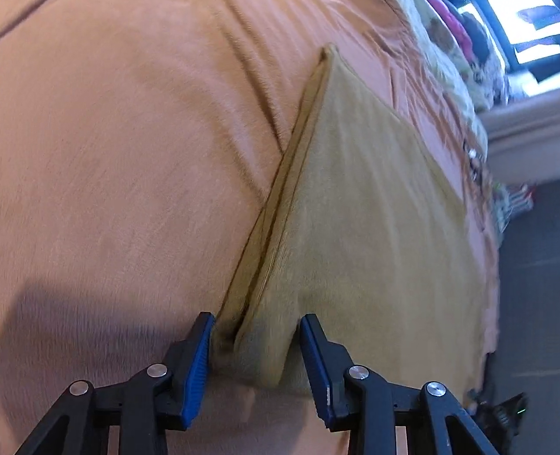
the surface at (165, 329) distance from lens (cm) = 9.3
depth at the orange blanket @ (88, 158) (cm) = 8.7
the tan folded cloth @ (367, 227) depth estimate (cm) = 18.4
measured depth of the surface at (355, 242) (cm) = 17.1
